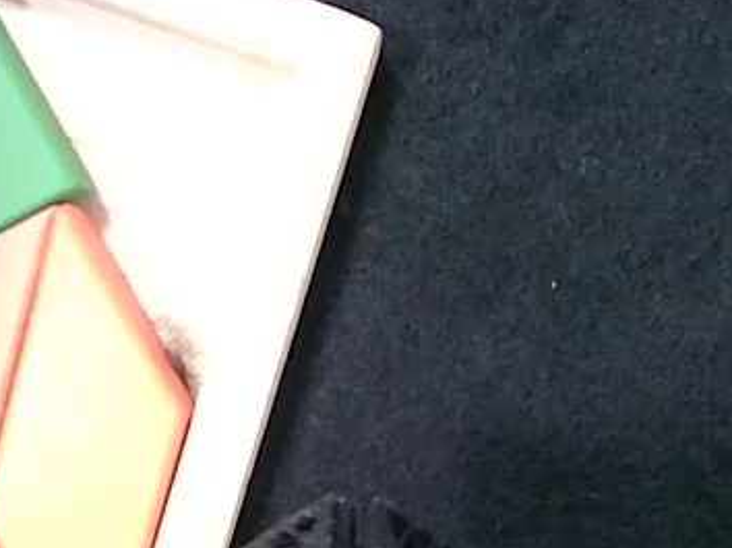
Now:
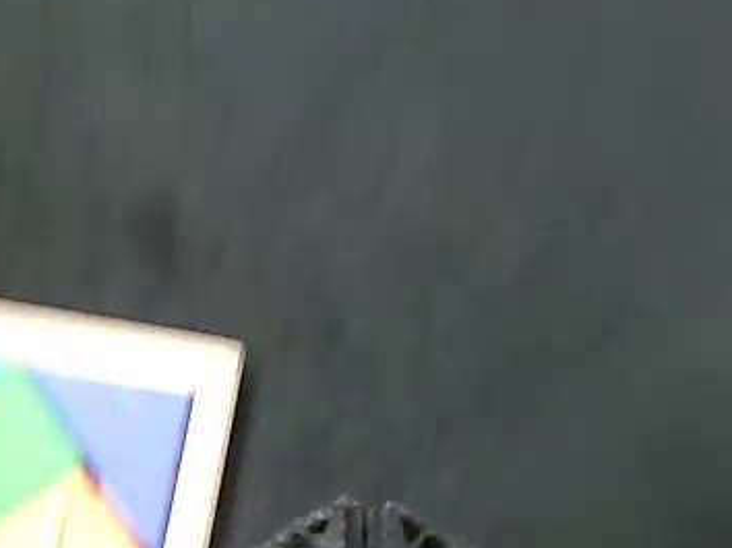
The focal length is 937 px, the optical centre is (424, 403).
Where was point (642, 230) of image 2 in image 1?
out of view
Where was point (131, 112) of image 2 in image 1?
out of view
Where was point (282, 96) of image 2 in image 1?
out of view
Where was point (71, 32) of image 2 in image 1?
out of view
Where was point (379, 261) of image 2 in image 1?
out of view
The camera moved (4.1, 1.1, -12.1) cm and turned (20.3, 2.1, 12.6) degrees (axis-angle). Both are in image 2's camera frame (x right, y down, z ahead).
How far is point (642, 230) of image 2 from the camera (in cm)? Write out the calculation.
Match in image 1: out of view, so can't triangulate
Estimated depth ≈ 30.0 cm
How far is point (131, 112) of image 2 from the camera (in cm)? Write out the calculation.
Match in image 1: out of view, so can't triangulate
Estimated depth ≈ 29.2 cm
